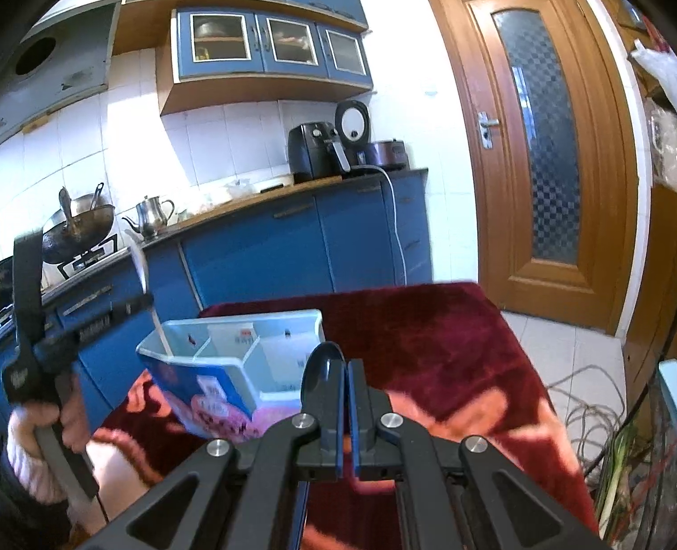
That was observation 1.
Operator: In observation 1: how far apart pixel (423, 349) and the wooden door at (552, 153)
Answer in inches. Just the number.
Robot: 46.9
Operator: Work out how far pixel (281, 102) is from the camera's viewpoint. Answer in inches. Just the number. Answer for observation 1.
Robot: 49.8
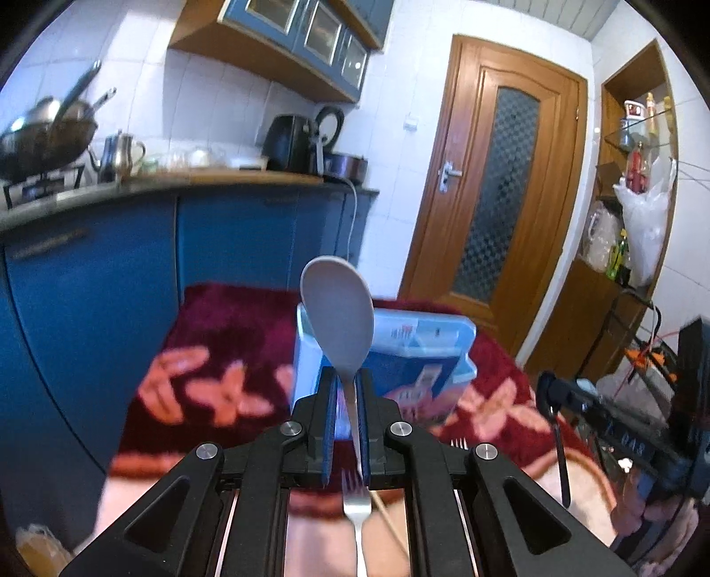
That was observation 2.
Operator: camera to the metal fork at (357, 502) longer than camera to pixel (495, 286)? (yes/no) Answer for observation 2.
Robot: no
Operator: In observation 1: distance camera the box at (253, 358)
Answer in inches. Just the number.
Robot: 8.9
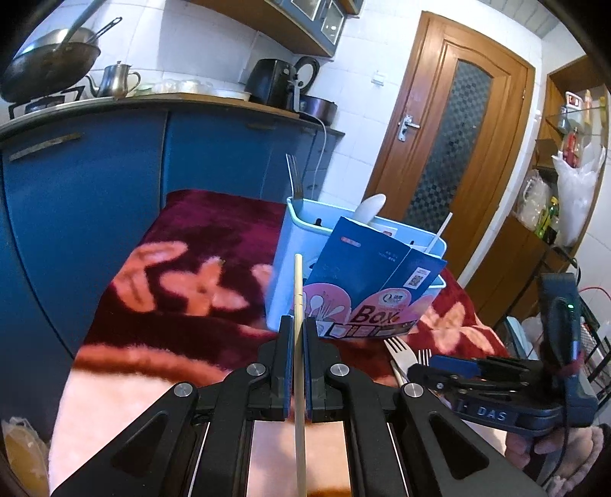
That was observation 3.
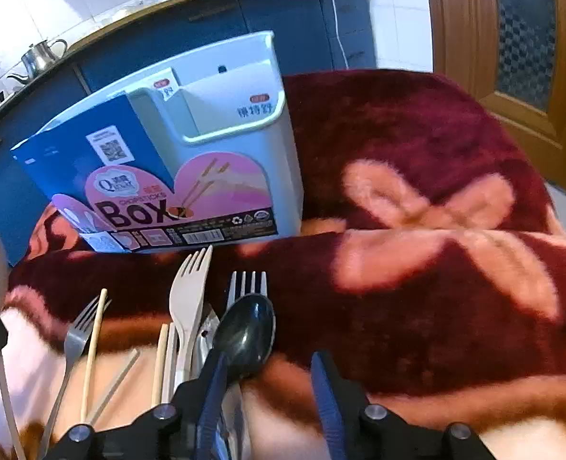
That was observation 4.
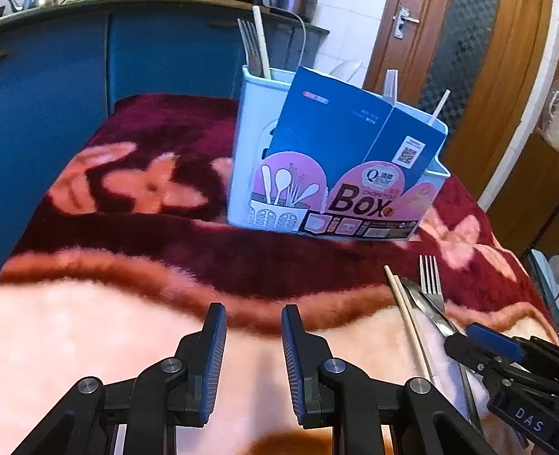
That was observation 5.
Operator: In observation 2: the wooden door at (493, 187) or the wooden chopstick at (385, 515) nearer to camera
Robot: wooden chopstick
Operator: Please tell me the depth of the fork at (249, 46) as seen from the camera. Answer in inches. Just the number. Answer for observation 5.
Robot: 6.8
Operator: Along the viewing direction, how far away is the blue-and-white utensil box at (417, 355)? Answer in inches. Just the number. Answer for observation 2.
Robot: 8.4
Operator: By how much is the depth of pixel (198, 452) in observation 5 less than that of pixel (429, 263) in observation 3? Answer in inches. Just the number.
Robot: 3.5
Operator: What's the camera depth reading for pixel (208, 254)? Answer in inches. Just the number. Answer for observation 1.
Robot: 26.3
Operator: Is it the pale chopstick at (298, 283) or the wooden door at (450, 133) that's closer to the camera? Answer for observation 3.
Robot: pale chopstick
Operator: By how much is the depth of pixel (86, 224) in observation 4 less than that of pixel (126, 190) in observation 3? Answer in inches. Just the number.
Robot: 8.0
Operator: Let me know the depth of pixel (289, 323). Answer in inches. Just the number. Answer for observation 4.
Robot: 5.5
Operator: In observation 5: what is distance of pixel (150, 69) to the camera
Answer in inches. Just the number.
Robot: 20.0
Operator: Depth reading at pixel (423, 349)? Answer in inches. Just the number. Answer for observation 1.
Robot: 12.4
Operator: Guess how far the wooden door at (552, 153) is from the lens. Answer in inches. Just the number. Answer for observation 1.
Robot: 33.5
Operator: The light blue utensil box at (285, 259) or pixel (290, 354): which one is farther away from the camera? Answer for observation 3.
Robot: light blue utensil box at (285, 259)
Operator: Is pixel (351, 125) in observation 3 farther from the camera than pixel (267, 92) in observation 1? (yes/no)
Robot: yes
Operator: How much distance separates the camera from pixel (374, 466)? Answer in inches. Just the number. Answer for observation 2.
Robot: 2.6
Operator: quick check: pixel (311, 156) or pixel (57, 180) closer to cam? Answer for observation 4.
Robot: pixel (57, 180)
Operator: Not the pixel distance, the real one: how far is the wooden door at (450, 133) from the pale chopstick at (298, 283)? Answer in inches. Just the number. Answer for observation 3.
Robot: 59.9
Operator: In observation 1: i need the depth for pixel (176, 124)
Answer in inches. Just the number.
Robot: 36.4
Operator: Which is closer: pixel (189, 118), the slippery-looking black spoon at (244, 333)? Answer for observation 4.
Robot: slippery-looking black spoon at (244, 333)
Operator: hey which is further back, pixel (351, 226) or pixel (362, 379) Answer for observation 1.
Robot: pixel (351, 226)
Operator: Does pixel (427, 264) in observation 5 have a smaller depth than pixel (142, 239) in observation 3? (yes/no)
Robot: yes
